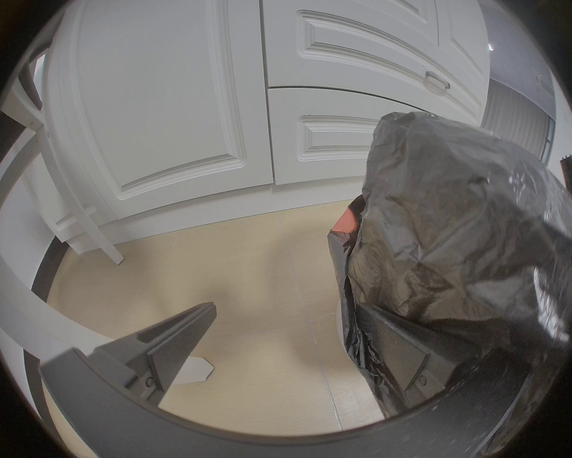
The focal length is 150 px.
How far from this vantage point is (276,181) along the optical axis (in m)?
0.310

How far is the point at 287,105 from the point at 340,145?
13.2 cm

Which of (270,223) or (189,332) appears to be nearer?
(189,332)

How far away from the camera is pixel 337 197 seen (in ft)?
1.279

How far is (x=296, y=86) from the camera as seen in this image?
0.628 ft

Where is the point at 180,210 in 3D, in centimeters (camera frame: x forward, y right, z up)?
(30.7, -23.8, 4.3)

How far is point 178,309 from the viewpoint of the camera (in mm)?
217

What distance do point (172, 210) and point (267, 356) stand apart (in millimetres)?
342

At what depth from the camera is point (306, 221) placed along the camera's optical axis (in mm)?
353

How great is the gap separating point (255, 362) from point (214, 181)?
1.028 feet

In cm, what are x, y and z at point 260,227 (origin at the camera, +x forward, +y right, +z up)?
(34.4, -5.8, 0.4)

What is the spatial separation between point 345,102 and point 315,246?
0.281 metres

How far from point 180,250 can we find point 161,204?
0.363 ft

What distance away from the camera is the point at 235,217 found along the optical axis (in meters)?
0.361

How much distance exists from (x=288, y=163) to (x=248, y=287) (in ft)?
0.796

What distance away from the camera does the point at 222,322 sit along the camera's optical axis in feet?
0.687

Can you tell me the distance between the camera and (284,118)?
0.742ft

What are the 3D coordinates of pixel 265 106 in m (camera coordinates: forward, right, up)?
(0.205, -0.032, 0.197)

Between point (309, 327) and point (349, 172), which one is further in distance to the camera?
point (349, 172)

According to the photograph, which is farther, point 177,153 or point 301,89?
point 177,153

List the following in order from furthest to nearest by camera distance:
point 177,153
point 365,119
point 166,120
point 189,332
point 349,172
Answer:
point 349,172 > point 365,119 > point 177,153 > point 166,120 > point 189,332

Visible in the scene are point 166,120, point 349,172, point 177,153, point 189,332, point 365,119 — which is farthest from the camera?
point 349,172

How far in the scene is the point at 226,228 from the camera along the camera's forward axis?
13.57 inches
